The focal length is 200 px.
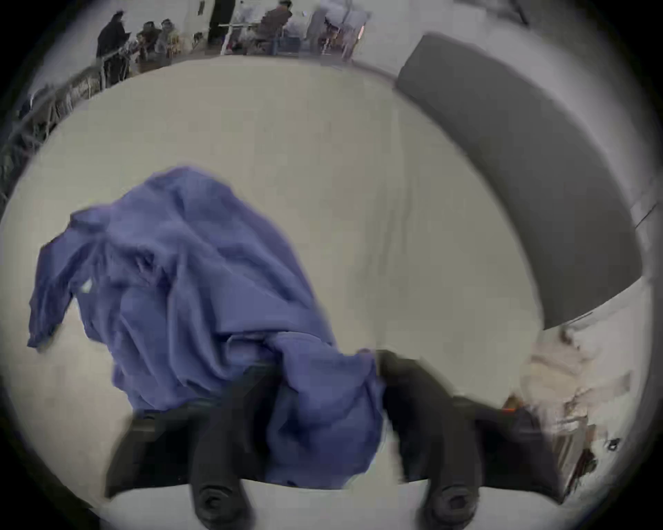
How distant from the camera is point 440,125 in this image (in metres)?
0.68

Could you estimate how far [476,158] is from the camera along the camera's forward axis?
1.944ft

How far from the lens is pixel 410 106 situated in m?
0.61

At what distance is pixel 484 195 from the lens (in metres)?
0.50

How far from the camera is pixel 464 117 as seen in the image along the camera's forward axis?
573 millimetres

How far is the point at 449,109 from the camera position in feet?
2.08

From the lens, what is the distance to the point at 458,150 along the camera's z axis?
0.58 meters
